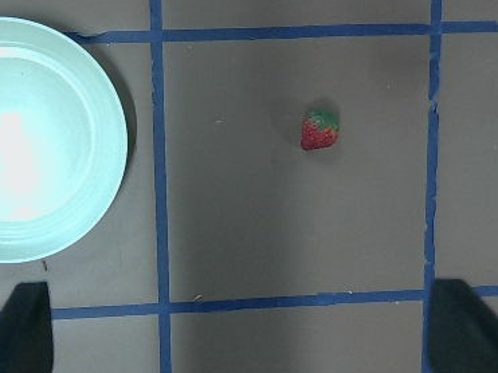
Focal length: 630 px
In which direction and by how much should the end effector translate sideways to align with the plate seen at column 2, row 122? Report lengths in inches. Number only. Count right as positive.
-6.9
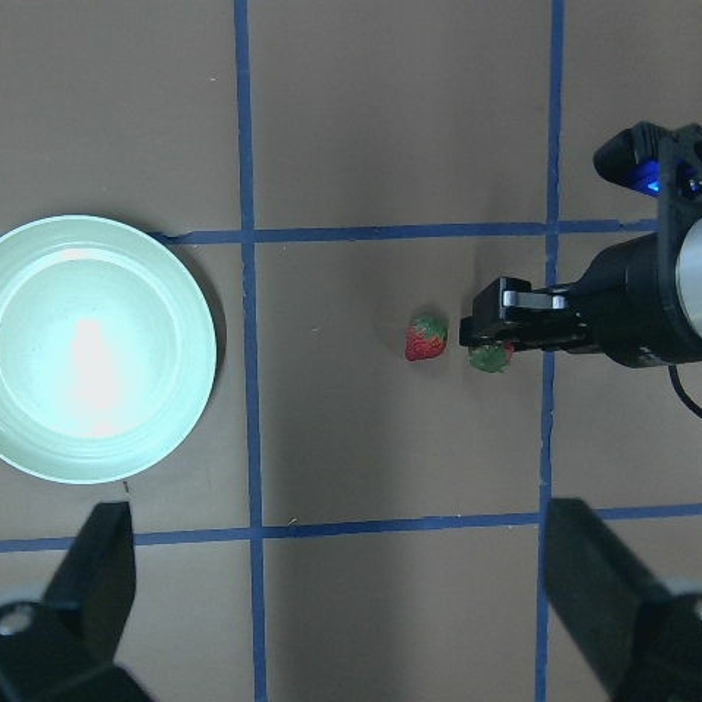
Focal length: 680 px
In which direction and by how much should the end effector translate sideways to align with the plate seen at column 79, row 329? Report lengths in inches. Number only. Use signs: + is right.
-6.9
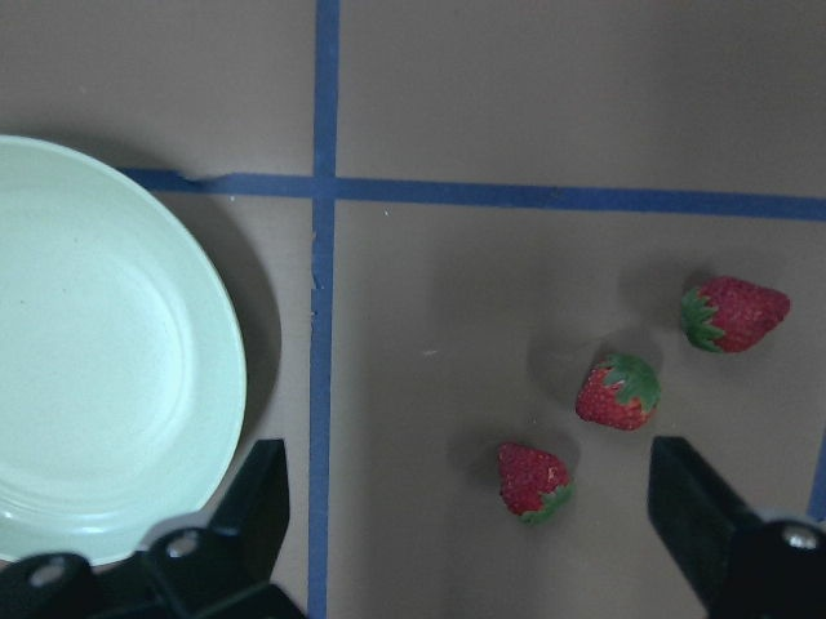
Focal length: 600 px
In which direction and by how much should the end effector translate sideways to align with the plate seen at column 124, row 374? Report lengths in inches. Number only. Use signs: + is right.
-5.9
